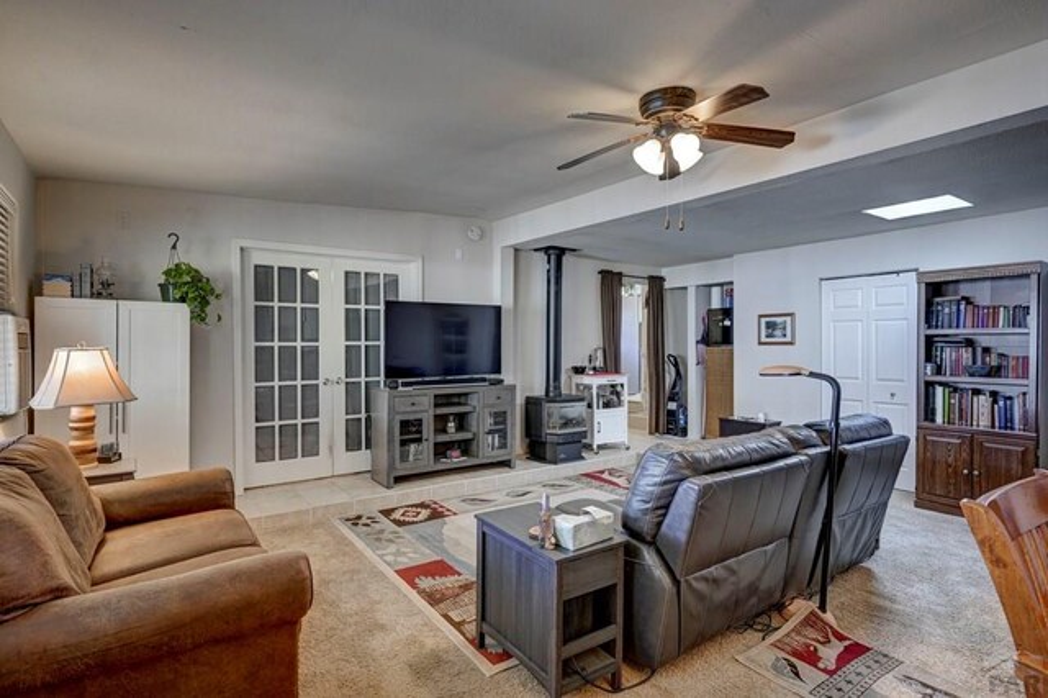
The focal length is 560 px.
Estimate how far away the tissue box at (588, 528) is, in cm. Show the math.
Endpoints: (553, 533), (613, 517)
True size ~ 22.9 cm
Apparent size = sqrt((613 - 553)**2 + (533 - 517)**2) = 62 px
Distance from the camera = focal length * true size / apparent size = 560 * 22.9 / 62 = 206.8 cm
